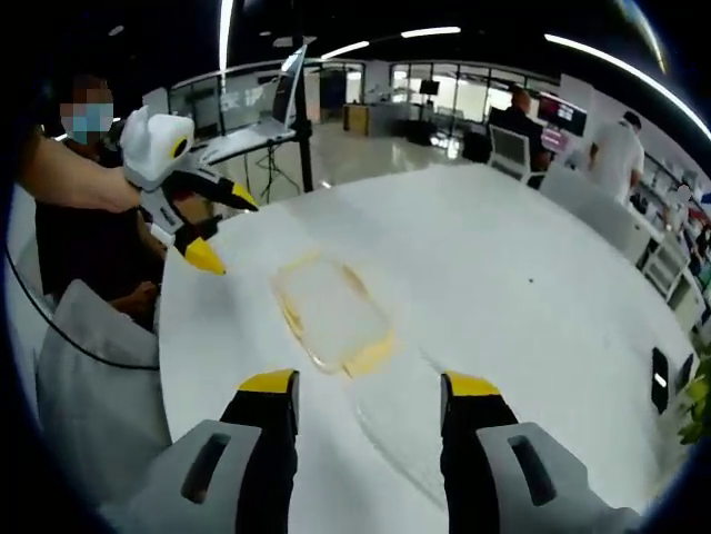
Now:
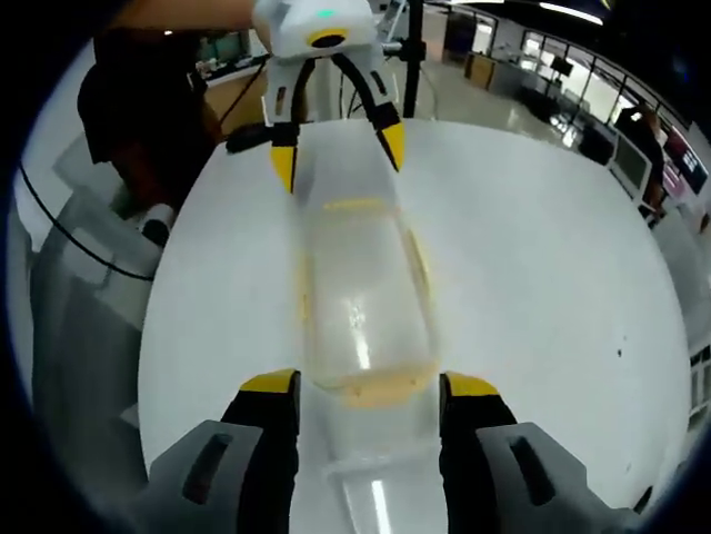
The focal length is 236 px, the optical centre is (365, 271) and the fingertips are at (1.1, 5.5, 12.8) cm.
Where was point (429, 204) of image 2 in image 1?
[349, 245]
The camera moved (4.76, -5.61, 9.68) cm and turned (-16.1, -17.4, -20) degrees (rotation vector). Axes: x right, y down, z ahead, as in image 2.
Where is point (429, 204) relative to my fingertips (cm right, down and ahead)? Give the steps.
In image 1: (349, 245)
Lens distortion: too large to triangulate
Estimated depth ≈ 26.1 cm
Right of the camera ≈ 7.4 cm
Down from the camera ≈ -7.8 cm
From the fingertips = (right, down, depth) - fingertips = (7.4, -7.8, 26.1) - (1.1, 5.5, 12.8) = (6.3, -13.3, 13.3) cm
Is that point where the fingertips would close? no
